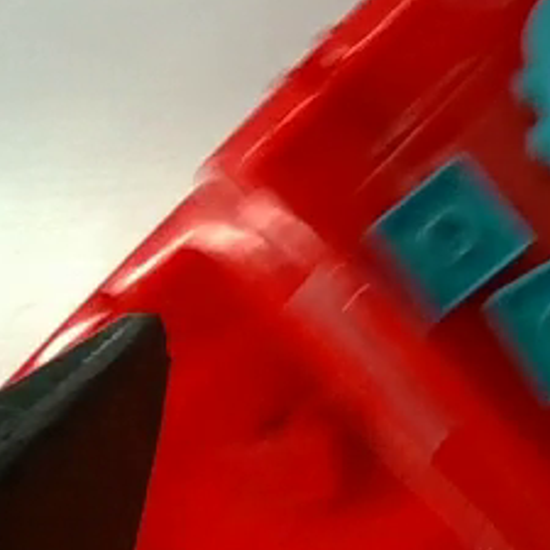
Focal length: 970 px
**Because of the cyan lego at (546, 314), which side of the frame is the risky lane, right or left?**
Right.

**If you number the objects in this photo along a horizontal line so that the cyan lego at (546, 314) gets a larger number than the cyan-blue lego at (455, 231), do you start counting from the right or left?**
Left.

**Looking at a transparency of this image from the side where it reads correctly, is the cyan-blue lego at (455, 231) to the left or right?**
Right.

